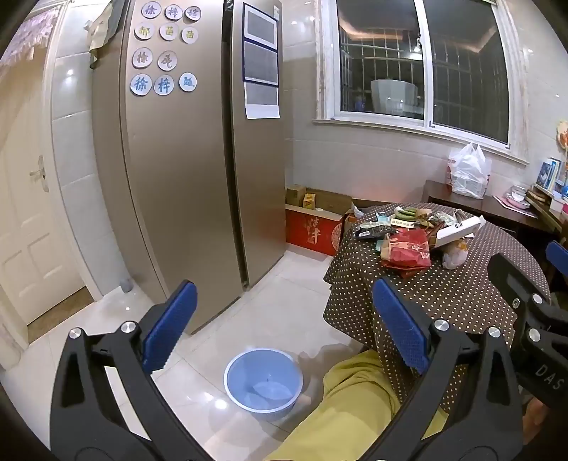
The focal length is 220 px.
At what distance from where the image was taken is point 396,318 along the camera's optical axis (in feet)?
0.283

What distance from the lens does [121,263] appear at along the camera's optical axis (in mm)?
1165

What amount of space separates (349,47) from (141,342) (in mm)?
1874

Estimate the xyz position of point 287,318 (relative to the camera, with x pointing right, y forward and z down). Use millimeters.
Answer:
(9, 1067, 515)

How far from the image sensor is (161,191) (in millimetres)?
659

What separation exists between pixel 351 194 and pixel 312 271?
2.056 feet

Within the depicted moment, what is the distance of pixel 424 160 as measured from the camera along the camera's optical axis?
3.874 feet

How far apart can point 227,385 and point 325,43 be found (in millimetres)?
1953

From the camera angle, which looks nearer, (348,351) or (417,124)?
(348,351)

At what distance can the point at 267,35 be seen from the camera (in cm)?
84.1

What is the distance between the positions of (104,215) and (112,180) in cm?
49.2

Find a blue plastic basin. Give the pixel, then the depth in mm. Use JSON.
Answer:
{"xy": [264, 382], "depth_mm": 705}

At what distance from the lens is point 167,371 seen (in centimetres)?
72.0

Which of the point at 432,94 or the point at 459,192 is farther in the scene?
the point at 432,94

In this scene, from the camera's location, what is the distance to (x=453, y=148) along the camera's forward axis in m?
1.040

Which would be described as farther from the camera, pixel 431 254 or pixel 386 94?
pixel 386 94

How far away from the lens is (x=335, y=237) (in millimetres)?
1500

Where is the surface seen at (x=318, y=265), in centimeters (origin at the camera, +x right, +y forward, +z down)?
(22.5, 148.2, 31.0)
